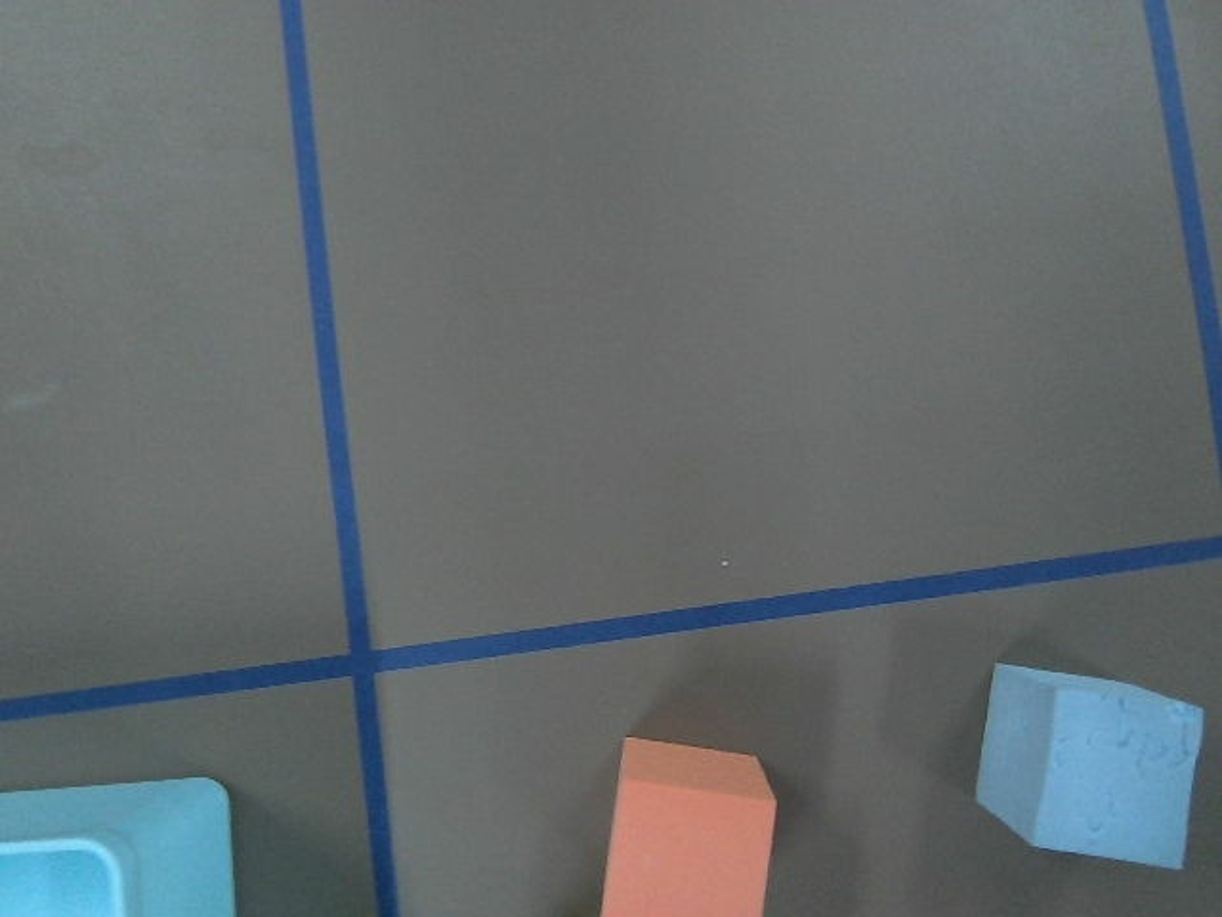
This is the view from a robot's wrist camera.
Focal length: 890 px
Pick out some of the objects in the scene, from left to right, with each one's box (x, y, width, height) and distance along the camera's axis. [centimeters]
orange block: [601, 737, 174, 180], 33.8 cm
light blue foam cube: [976, 665, 227, 204], 34.4 cm

